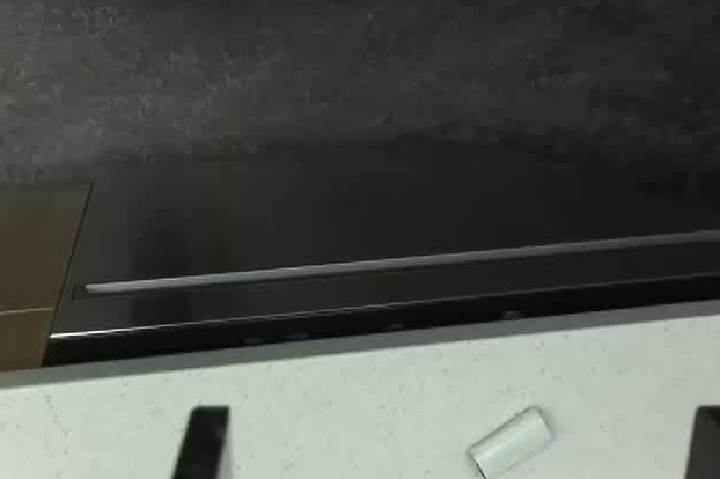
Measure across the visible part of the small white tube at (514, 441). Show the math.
Real span ≈ 5.6 cm
Edge pixels: (476, 467), (546, 420)
Apparent span = √((546 - 476)² + (467 - 420)²) = 84 px
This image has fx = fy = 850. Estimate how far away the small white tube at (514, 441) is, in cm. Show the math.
Depth = focal length × real span / apparent span = 850 × 5.6 / 84 = 56.7 cm
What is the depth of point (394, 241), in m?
0.741
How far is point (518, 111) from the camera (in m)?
1.365
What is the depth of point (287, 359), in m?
0.524
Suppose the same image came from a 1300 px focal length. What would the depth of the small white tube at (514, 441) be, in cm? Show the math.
Depth = focal length × real span / apparent span = 1300 × 5.6 / 84 = 86.7 cm
